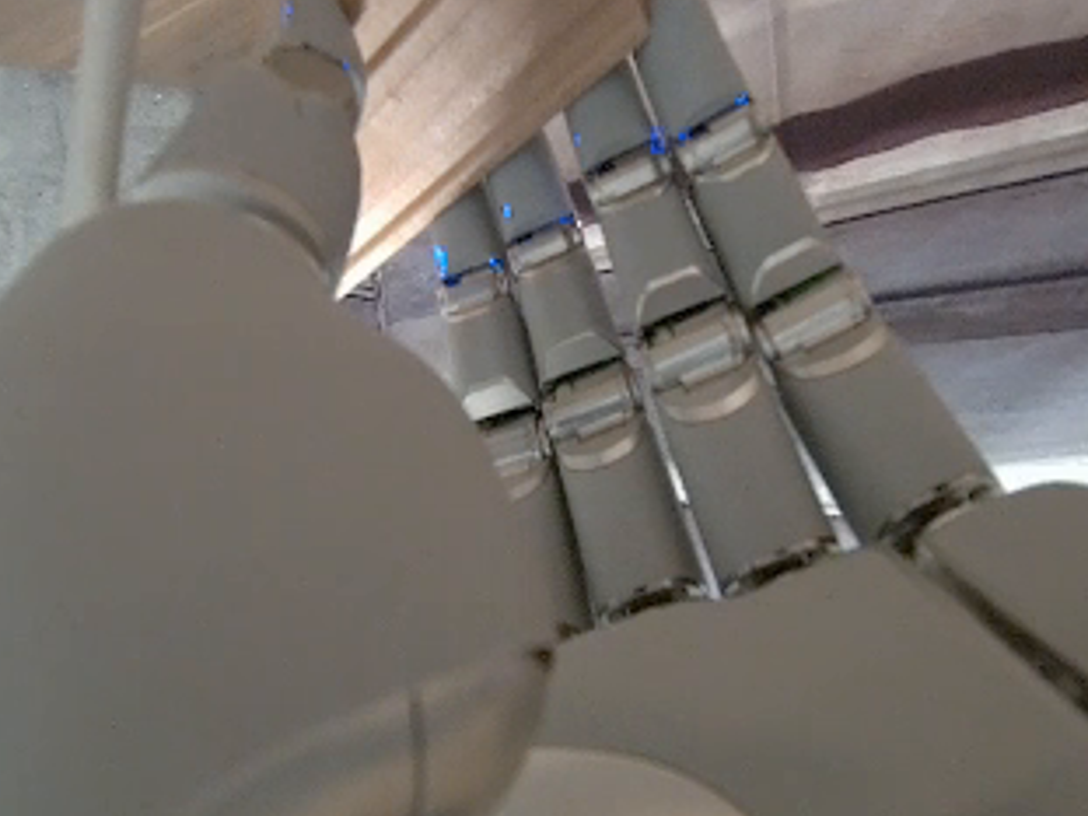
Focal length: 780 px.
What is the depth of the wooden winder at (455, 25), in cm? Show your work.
True span ≈ 3.9 cm
Endpoints: (362, 3), (614, 64)
Apparent span = sqrt((614 - 362)^2 + (64 - 3)^2) = 259 px
Distance from the camera = focal length * true span / apparent span = 780 * 3.9 / 259 = 11.7 cm
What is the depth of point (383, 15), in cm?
11.7
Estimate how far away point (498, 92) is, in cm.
12.4
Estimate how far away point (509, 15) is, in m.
0.12
